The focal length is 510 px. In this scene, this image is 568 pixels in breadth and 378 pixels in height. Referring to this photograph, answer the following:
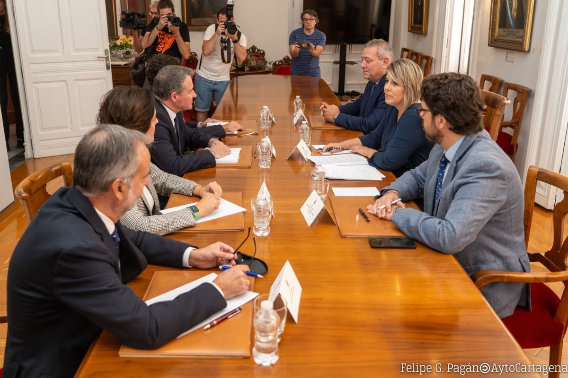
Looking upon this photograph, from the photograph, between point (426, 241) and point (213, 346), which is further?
point (426, 241)

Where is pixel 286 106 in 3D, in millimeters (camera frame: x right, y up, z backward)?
(24, 756, -4633)

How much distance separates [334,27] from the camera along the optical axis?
907 centimetres

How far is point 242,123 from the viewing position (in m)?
3.94

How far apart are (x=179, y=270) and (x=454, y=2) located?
612 centimetres

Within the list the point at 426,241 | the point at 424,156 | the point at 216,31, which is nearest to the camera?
the point at 426,241

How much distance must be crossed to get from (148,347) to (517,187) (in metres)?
1.43

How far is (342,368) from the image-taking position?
1.20m

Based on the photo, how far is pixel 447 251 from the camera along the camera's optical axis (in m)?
1.80

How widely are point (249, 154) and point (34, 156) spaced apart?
12.6 feet

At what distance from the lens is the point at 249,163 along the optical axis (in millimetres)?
2861

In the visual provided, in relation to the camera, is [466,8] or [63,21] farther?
[466,8]

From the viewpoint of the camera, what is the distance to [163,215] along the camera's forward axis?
6.41 ft

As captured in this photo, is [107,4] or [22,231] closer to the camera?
[22,231]

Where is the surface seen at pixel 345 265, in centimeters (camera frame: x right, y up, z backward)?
(20, -26, -170)

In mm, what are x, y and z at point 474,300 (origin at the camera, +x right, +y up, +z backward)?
(562, -329, -1499)

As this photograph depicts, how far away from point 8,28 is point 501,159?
599cm

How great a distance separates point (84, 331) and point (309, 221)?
96cm

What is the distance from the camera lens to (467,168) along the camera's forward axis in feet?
6.12

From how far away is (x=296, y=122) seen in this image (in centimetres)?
388

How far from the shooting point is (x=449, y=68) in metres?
6.94

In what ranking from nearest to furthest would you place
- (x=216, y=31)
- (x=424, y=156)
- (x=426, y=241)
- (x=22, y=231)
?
(x=426, y=241), (x=424, y=156), (x=22, y=231), (x=216, y=31)

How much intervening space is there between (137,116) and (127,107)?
2.2 inches
